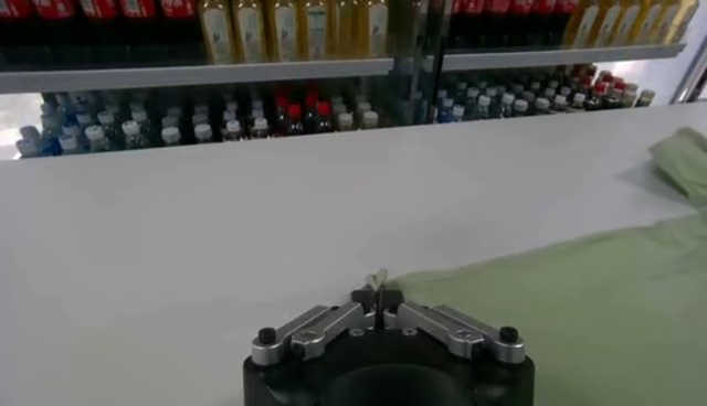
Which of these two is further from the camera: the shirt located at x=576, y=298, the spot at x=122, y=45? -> The spot at x=122, y=45 is the more distant one.
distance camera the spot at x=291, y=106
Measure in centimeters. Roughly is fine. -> It's roughly 91cm from the lens.
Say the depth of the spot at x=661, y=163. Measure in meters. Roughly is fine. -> 0.38m.
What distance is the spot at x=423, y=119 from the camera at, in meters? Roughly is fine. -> Close to 0.90m.
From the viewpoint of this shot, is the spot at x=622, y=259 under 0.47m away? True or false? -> True.
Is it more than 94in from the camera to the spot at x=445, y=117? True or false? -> False.
